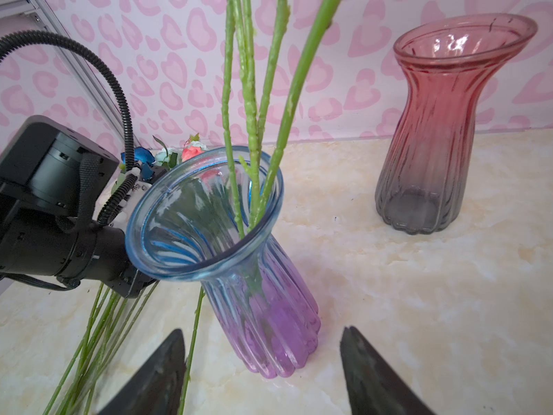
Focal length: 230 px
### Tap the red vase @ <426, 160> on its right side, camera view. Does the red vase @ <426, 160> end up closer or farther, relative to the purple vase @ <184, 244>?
Closer

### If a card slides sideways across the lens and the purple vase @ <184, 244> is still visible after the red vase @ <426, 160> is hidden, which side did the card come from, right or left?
Right

